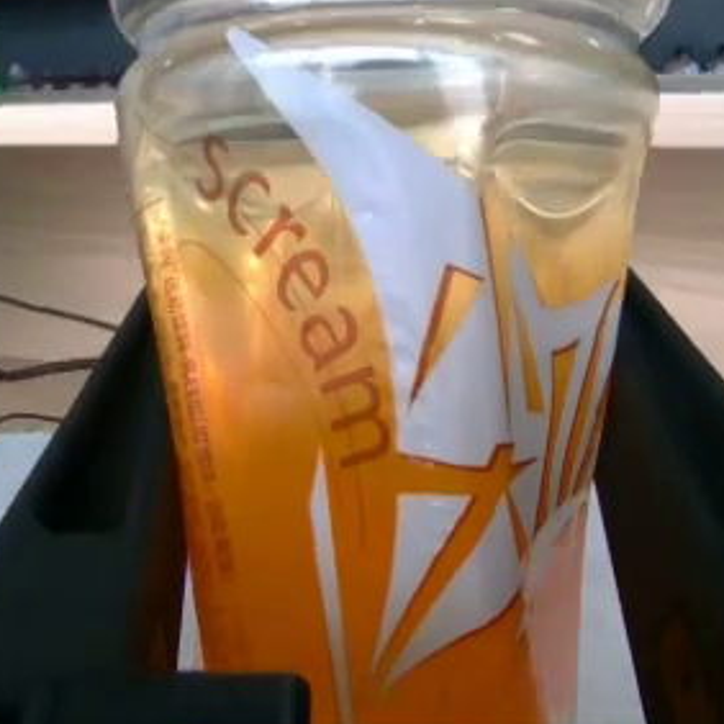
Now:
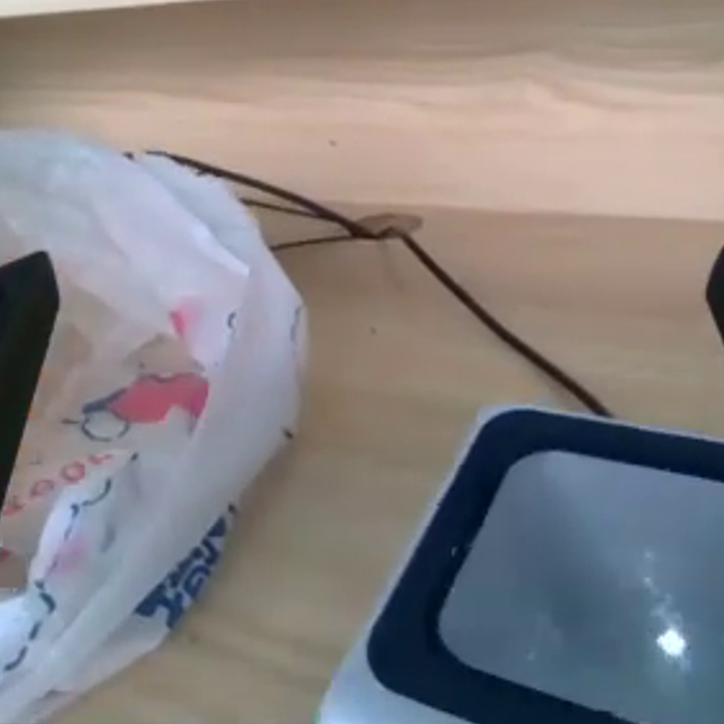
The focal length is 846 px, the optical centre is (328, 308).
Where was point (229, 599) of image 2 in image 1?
out of view
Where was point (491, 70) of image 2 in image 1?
out of view
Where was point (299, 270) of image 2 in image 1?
hidden
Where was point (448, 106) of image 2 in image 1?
out of view
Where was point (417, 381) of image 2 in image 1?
out of view
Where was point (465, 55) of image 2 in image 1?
out of view
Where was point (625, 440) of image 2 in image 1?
out of view
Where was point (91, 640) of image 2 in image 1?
out of view
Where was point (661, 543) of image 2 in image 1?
out of view
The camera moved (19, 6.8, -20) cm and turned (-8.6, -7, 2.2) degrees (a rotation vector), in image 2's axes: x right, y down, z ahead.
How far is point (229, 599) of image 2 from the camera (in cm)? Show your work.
In image 1: out of view, so can't triangulate
Depth by eye ≈ 27.8 cm
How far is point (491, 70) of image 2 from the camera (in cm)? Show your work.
In image 1: out of view, so can't triangulate
Depth by eye ≈ 52.3 cm
